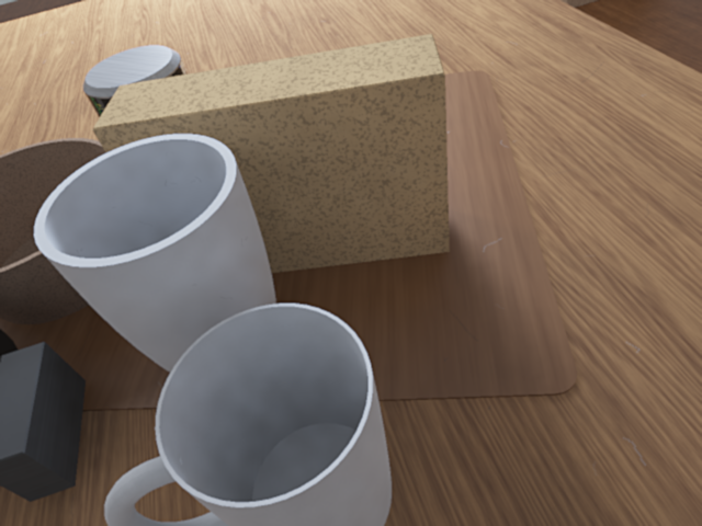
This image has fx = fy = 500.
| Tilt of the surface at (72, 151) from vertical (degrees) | 15° |
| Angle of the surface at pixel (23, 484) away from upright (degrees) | 0° |
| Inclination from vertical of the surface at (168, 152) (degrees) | 0° |
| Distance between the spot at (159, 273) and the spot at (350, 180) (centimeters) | 13.2 centimeters |
